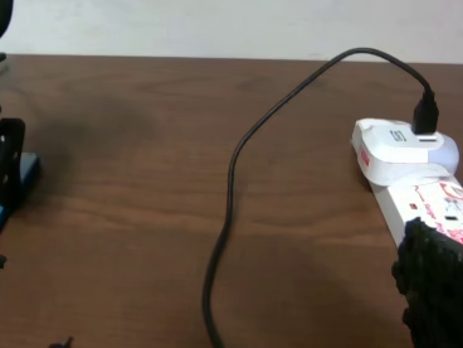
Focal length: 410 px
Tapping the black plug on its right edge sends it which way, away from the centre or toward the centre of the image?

Toward the centre.

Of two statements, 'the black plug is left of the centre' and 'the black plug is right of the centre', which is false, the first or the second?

The first.

